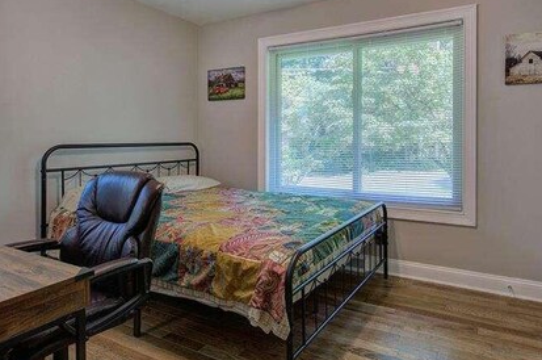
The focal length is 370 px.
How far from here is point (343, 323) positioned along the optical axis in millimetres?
2513

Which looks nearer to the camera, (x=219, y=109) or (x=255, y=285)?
(x=255, y=285)

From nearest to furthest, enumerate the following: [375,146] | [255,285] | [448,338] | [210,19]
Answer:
[255,285] → [448,338] → [375,146] → [210,19]

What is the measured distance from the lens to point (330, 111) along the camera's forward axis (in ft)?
11.6

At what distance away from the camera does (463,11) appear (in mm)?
2731

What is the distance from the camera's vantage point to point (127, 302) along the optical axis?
67.8 inches

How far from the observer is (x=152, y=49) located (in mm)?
3741

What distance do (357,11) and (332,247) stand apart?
2193 mm

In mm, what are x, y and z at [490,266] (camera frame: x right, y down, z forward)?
(1698, 653, 2880)

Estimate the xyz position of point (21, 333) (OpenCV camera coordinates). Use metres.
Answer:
(-0.67, 0.41, 1.11)

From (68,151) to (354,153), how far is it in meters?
2.45

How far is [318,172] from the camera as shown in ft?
12.0

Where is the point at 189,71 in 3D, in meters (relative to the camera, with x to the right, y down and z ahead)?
(-0.90, -1.23, 4.17)

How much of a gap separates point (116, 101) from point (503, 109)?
3265 mm

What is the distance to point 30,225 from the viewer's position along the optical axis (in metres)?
2.97

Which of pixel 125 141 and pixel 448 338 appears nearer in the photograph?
pixel 448 338

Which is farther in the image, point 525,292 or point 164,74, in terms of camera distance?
point 164,74

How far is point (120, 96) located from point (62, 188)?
0.95 meters

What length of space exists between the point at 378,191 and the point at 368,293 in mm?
898

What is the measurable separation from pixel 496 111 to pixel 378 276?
5.40ft

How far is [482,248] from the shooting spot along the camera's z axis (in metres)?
2.89

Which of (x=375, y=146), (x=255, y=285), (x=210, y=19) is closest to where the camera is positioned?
(x=255, y=285)

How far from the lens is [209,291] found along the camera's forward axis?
207cm
